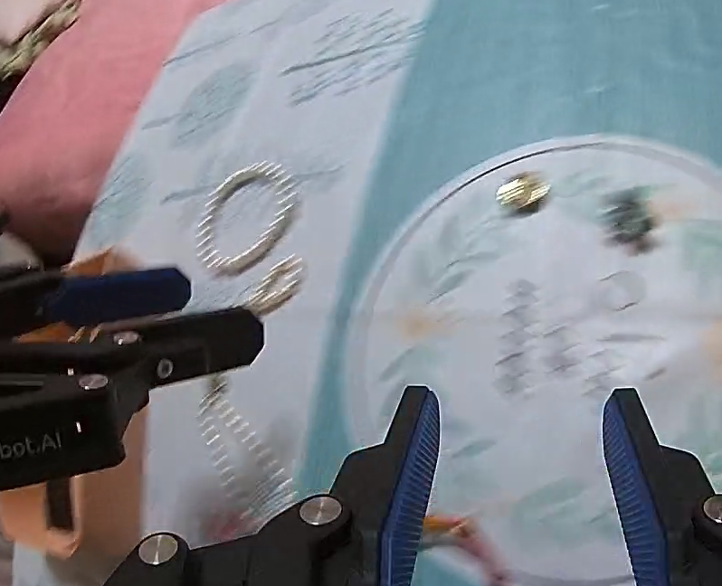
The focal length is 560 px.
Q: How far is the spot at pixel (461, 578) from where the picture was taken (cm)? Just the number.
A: 19.5
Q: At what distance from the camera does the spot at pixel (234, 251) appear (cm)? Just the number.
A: 32.8
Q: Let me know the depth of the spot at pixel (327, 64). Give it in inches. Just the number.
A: 14.2
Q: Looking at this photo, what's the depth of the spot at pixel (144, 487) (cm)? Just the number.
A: 29.7
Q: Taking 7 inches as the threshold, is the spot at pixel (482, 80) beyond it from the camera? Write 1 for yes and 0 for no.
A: 1
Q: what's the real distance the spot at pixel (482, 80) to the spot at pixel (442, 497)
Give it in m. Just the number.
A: 0.218
